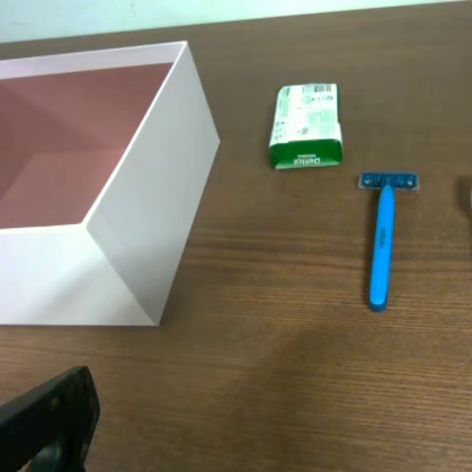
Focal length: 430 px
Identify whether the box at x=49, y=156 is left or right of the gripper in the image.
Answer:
Confirmed: left.
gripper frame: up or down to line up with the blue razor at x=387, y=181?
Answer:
Move the gripper down.
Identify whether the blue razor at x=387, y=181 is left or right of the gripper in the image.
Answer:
Confirmed: right.
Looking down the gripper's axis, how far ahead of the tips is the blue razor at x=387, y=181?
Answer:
Roughly 23 cm ahead of the tips.
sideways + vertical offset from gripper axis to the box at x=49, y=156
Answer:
Go 25 cm left and 3 cm down.
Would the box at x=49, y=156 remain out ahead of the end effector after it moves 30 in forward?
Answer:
no
